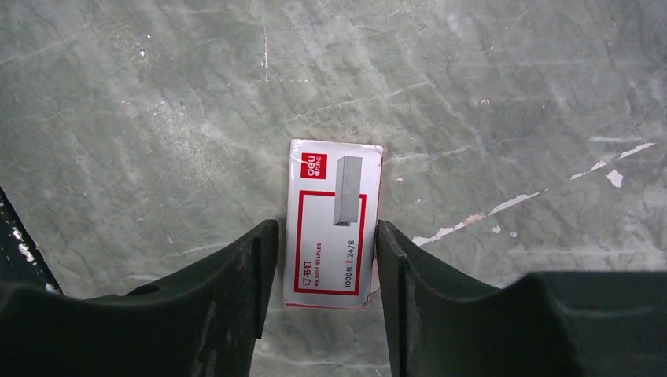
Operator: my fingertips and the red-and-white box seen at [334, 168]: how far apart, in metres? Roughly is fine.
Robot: 0.03 m
